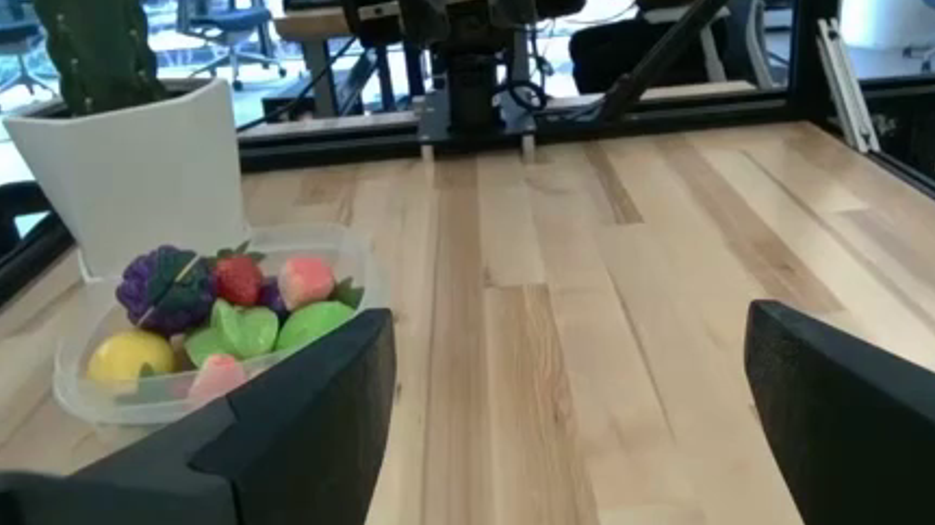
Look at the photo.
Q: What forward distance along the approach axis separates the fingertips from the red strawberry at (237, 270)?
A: The red strawberry at (237, 270): 28.4 centimeters.
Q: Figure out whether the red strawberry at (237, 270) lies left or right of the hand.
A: Left for the red strawberry at (237, 270).
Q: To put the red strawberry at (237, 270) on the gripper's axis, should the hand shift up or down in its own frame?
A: Move down.
